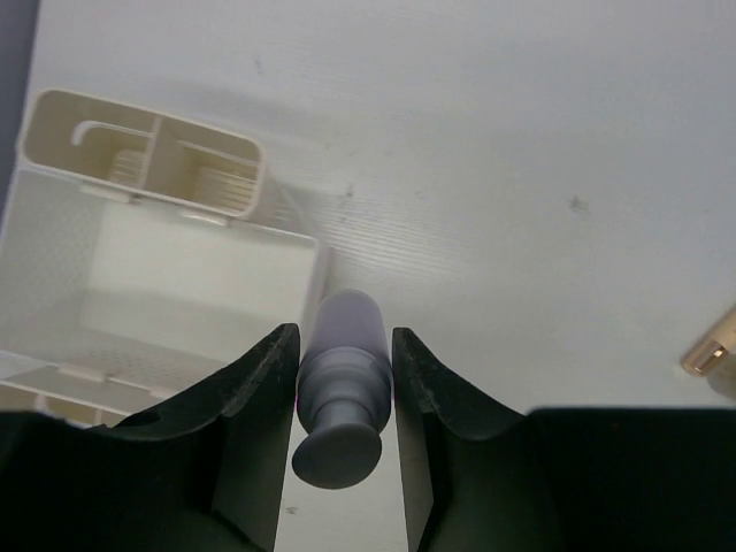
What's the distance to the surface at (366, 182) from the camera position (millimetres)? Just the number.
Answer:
377
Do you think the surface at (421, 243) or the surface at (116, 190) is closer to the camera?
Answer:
surface at (116, 190)
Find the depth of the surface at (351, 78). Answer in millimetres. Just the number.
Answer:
375
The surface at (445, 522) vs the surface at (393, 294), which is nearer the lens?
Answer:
surface at (445, 522)
